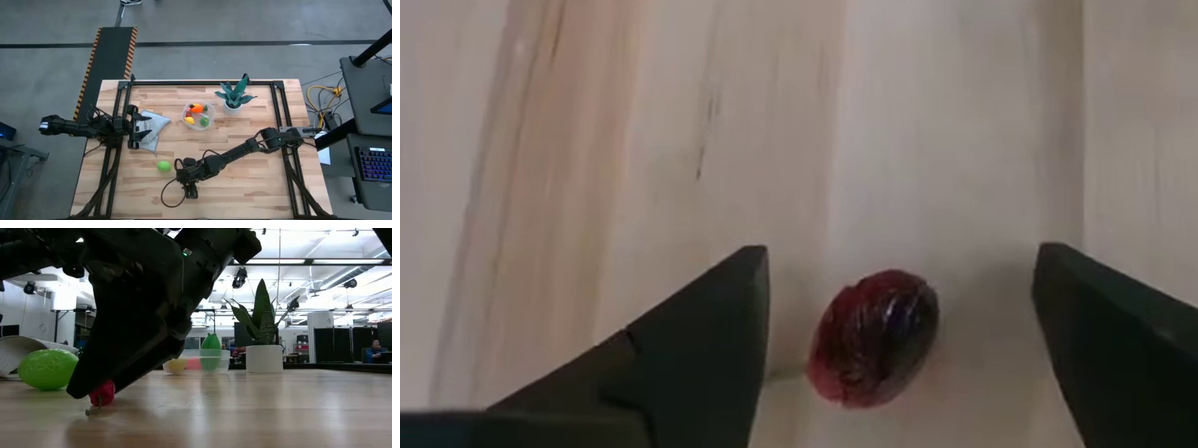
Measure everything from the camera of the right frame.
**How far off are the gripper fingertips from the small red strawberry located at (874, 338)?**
2 centimeters

